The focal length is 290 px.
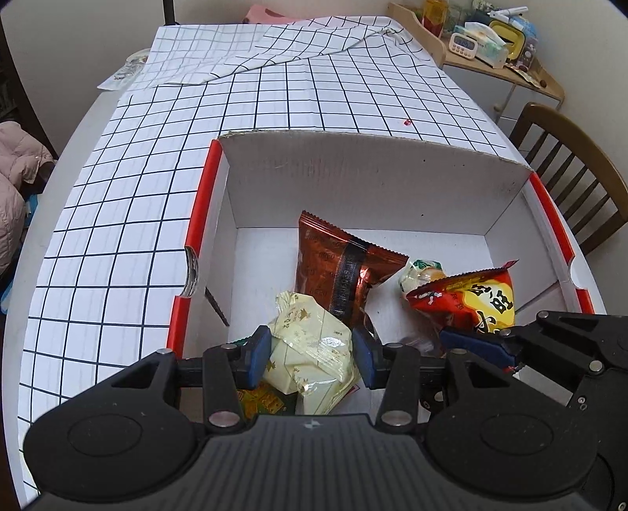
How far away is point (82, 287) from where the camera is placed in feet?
0.777

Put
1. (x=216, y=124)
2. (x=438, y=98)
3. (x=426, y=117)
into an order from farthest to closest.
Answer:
(x=438, y=98)
(x=426, y=117)
(x=216, y=124)

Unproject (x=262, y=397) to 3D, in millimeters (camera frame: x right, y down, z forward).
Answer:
(-32, 90, 180)

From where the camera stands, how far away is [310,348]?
0.140 meters

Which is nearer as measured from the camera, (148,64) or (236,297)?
(236,297)

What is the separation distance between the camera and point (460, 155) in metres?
0.207

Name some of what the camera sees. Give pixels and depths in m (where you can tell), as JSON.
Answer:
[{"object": "pale yellow packet", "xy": [310, 354], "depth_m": 0.137}, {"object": "box", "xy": [377, 173], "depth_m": 0.227}, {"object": "checked cloth", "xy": [157, 197], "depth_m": 0.299}, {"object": "chair", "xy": [594, 145]}, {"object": "brown bag", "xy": [342, 267], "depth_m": 0.191}, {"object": "small pale snack", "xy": [422, 273], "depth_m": 0.215}]

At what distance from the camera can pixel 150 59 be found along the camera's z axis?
48.0 centimetres

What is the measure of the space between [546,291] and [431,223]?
136mm

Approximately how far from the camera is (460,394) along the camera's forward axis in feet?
0.212

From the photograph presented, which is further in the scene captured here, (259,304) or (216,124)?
(216,124)

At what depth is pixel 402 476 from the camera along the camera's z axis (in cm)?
4.2

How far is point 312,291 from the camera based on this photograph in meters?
0.196

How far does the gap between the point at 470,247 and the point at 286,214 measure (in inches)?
7.86

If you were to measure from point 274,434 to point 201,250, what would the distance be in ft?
0.396

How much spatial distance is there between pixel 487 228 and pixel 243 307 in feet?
0.883

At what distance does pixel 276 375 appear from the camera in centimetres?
13.6

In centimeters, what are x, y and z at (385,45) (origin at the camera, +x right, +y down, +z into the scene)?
(17.6, -50.8, 53.9)
